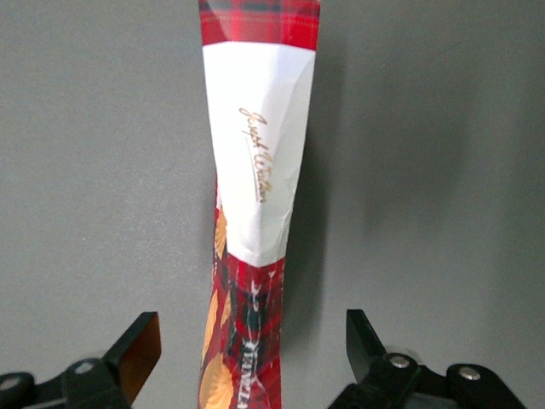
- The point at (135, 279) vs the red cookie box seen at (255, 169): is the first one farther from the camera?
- yes
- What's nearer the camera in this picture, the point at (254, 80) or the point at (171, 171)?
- the point at (254, 80)
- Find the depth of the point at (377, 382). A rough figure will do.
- 0.09 metres
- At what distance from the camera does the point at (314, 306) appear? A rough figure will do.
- 0.24 metres
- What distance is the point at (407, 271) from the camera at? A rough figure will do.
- 0.24 metres
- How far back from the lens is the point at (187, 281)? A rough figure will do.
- 0.23 metres
